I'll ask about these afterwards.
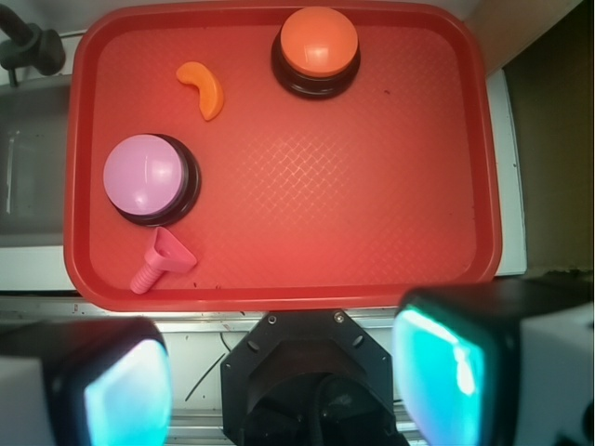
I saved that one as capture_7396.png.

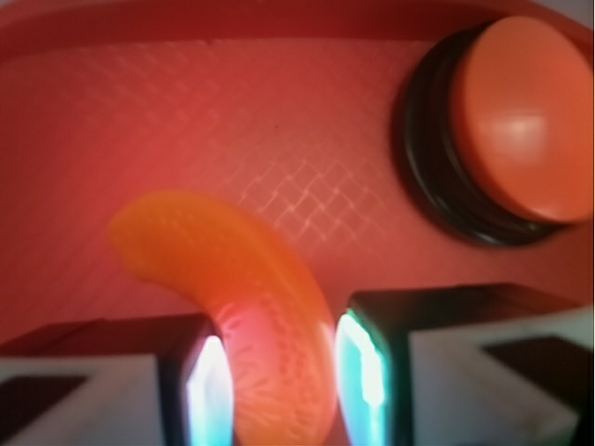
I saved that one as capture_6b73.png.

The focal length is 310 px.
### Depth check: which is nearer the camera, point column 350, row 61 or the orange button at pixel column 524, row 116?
the orange button at pixel column 524, row 116

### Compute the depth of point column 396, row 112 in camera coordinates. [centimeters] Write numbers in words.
twelve centimetres

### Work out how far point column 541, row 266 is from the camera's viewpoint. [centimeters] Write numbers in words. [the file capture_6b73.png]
twelve centimetres

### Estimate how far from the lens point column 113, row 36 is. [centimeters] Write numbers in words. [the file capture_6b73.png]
eleven centimetres

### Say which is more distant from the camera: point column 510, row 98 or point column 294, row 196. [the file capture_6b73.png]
point column 294, row 196

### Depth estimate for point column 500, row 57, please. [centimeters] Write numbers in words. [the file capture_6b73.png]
eight centimetres

